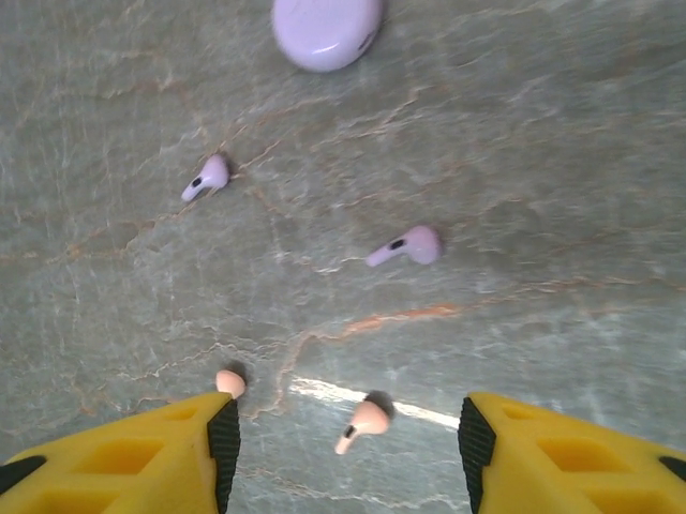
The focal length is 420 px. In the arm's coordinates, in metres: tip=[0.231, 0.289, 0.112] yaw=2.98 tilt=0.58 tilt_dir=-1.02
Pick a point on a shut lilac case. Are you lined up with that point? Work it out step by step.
Shut lilac case: at (326, 30)
Going straight down, the gripper lands at: (436, 329)
Offset right in the image ≈ -0.043 m
Offset up in the image ≈ 0.128 m
Image right, in the arm's axes = (cos(yaw), sin(yaw)) = (cos(2.98), sin(2.98)) = (-0.987, 0.161)
Image up, in the arm's axes = (-sin(yaw), cos(yaw)) = (-0.161, -0.987)
Move = offset right * image right + offset up * image up = -0.043 * (-0.987, 0.161) + 0.128 * (-0.161, -0.987) = (0.022, -0.133) m
Target = tip + move = (0.231, 0.289) + (0.022, -0.133) = (0.253, 0.156) m
Length of the move = sqrt(0.022^2 + (-0.133)^2) = 0.135 m
Lined up (within 0.02 m)? 0.135 >= 0.02, so no
